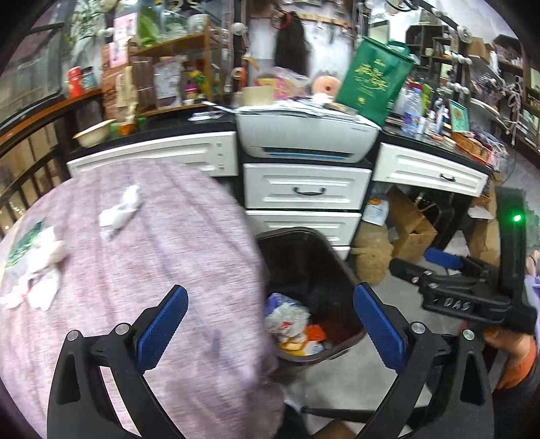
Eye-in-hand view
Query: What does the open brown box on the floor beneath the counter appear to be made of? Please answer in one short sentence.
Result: The box appears to be made of cardboard.
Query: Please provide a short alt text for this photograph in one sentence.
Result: A robotic gripper with blue pads reaches toward a cloth-covered table and an open bin in a cluttered room.
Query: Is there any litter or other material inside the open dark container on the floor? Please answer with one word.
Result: Yes
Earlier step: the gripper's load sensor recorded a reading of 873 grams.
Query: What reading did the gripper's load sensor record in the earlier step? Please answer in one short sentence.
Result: The load sensor recorded a reading of 873 grams.
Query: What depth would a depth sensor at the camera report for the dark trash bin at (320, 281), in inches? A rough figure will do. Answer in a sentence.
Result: The distance between the lens and the dark trash bin at (320, 281) is 20 inches.
